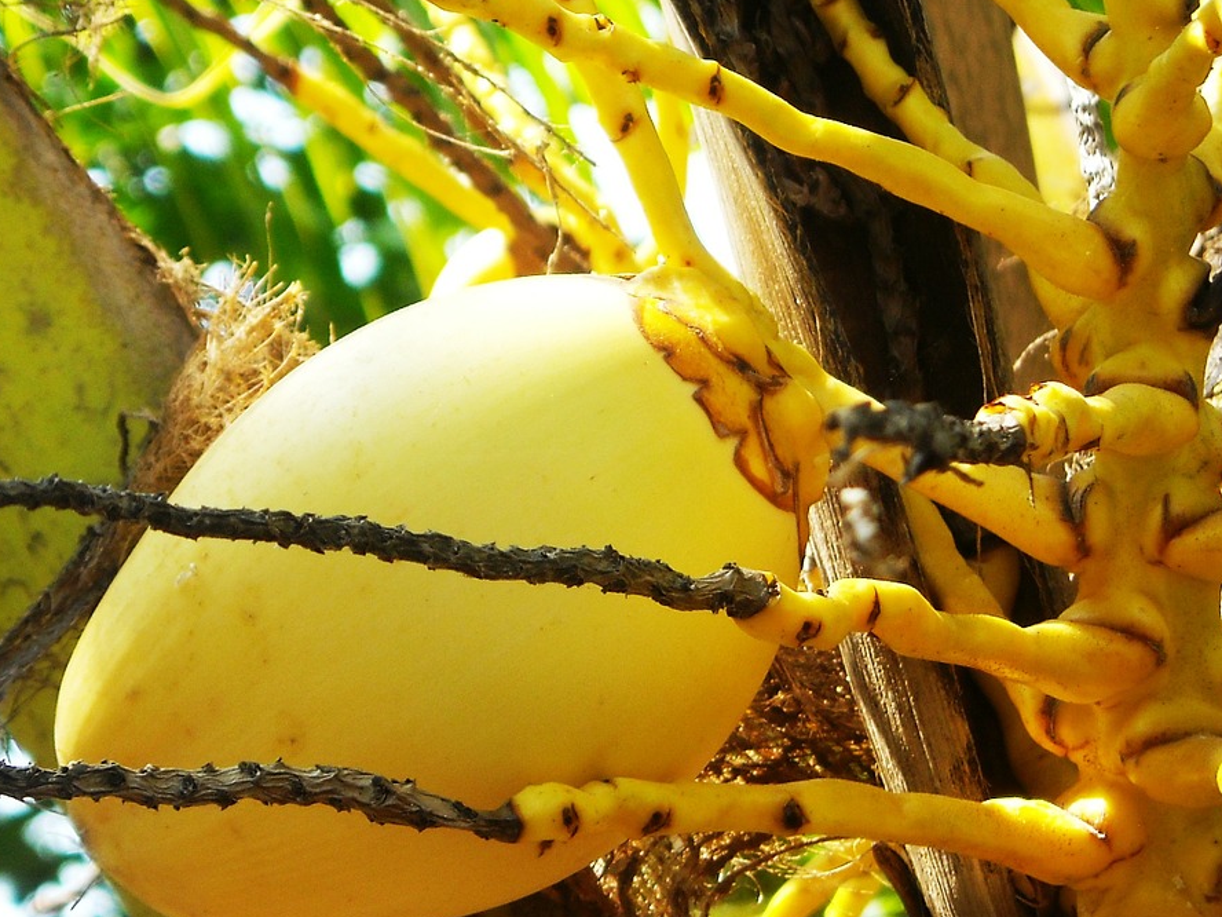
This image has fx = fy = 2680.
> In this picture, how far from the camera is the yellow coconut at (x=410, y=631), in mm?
666
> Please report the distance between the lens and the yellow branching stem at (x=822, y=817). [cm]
64.7
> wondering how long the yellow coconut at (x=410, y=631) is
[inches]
8.5
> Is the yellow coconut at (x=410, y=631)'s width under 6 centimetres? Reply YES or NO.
NO.
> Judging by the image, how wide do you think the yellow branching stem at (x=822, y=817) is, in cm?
1.3
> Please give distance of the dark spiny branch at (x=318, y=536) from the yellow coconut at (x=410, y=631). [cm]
11.2
